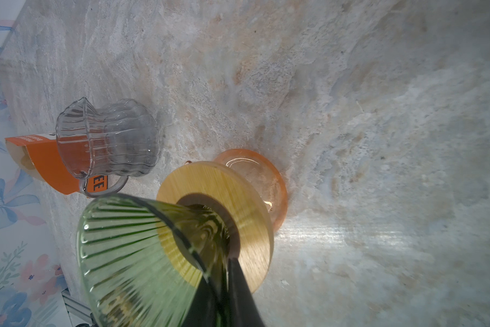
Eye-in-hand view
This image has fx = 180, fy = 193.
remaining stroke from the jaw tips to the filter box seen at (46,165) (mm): 172
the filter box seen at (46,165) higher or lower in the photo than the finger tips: higher
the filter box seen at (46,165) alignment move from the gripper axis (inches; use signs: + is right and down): (-9.7, 1.3)
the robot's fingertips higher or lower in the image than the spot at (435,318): higher
